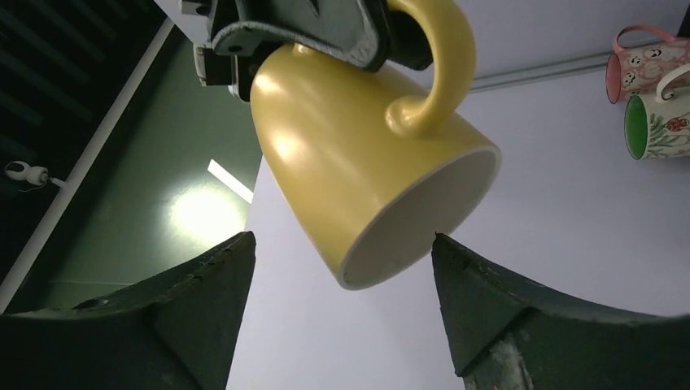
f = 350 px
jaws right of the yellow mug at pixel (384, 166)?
Nope

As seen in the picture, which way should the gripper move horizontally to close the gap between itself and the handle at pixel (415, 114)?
Right

